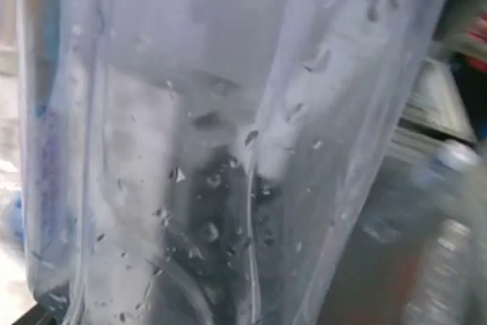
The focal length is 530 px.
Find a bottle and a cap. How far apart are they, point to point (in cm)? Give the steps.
Bottle: pixel (422, 188), depth: about 69.2 cm
Cap: pixel (455, 155), depth: about 63.7 cm
Offset across the image: about 3.9 cm
Depth offset = 69.2 - 63.7 = 5.5 cm
Total distance = sqrt(offset across the image^2 + depth offset^2) = sqrt(3.9^2 + 5.5^2) = 6.7 cm
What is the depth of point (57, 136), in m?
0.079
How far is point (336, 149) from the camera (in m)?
0.080
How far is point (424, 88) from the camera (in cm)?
105.2
